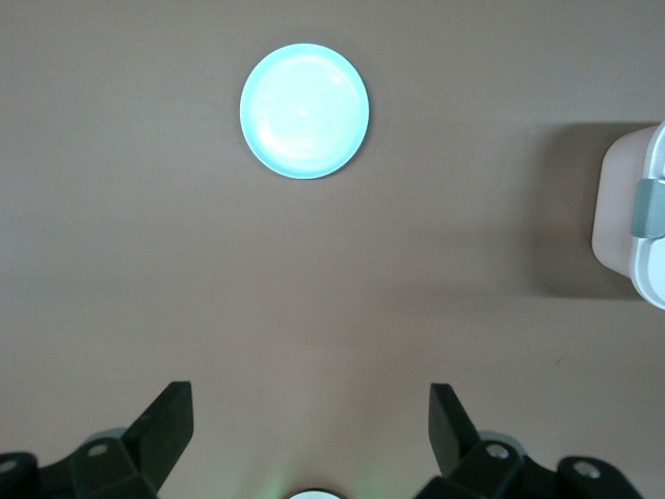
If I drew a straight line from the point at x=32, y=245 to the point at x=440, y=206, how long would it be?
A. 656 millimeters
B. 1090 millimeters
A. 656 millimeters
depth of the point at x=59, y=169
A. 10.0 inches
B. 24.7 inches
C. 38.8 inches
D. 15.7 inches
B. 24.7 inches
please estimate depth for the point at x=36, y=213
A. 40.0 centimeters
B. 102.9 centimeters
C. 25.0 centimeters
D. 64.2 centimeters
D. 64.2 centimeters
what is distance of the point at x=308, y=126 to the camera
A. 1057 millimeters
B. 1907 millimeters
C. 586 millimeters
C. 586 millimeters
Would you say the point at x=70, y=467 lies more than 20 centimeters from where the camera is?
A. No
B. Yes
A. No
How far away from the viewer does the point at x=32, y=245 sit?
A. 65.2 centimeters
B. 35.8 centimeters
A. 65.2 centimeters
